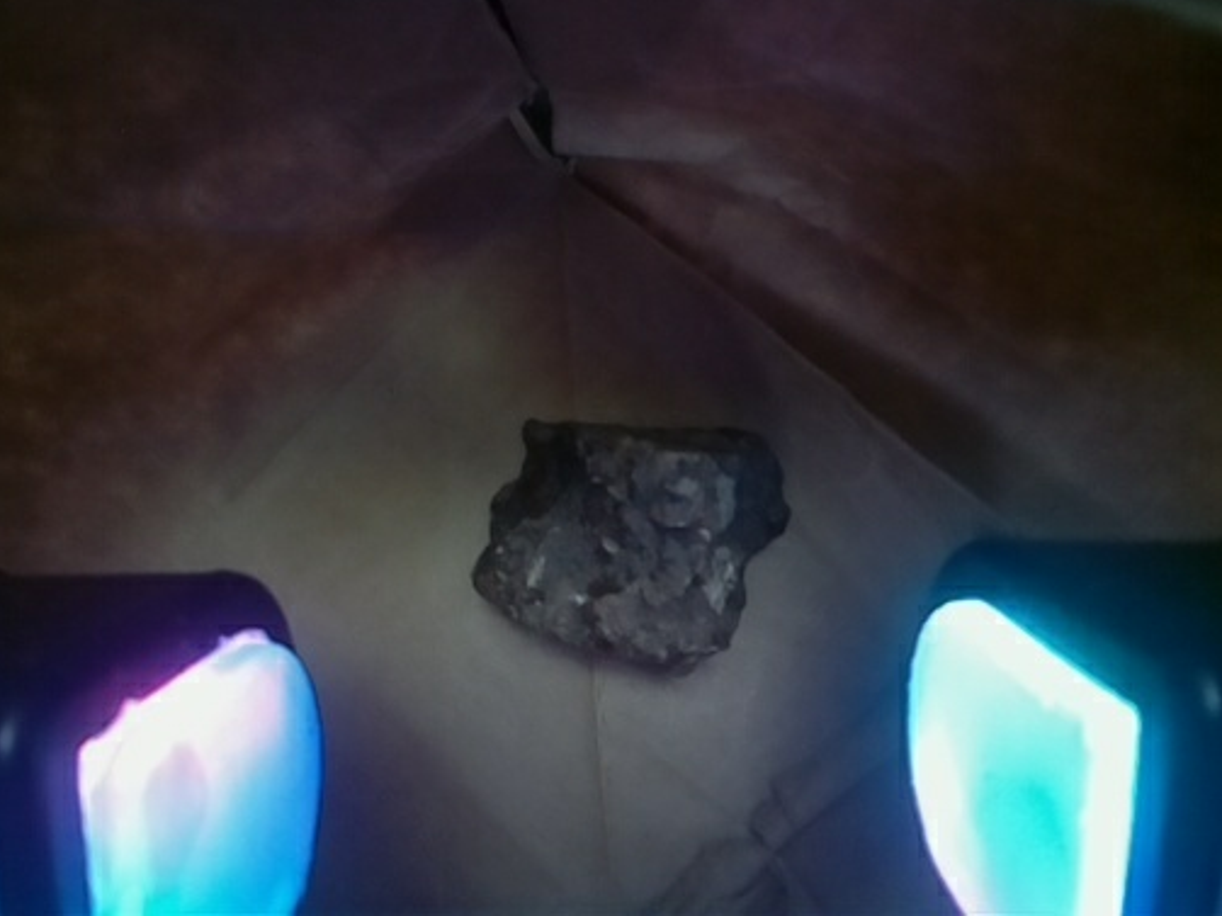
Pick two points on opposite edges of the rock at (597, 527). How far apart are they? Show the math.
Real span ≈ 3.2 cm
Edge pixels: (494, 500), (746, 566)
Apparent span = √((746 - 494)² + (566 - 500)²) = 260 px
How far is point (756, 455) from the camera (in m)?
0.111
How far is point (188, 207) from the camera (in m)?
0.099
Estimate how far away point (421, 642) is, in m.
0.110
